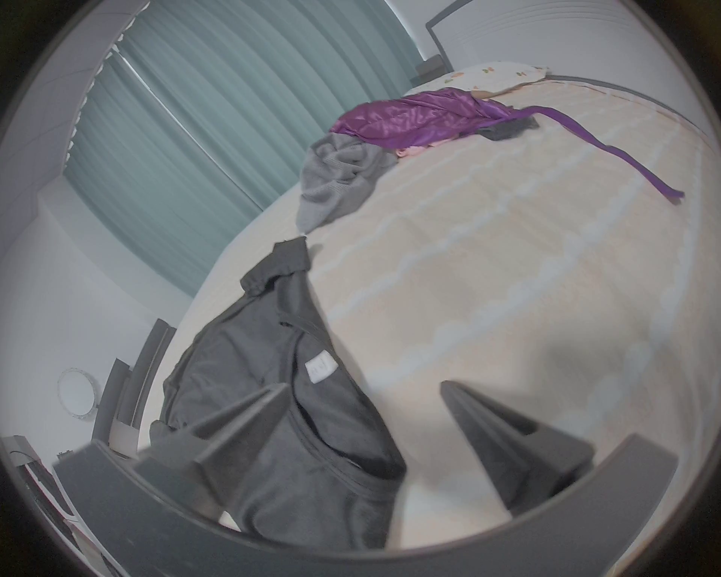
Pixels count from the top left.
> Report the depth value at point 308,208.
32.6 centimetres
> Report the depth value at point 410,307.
14.2 centimetres
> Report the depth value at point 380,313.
15.5 centimetres
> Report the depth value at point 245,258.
57.6 centimetres
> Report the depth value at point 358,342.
15.0 centimetres
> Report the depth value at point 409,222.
20.3 centimetres
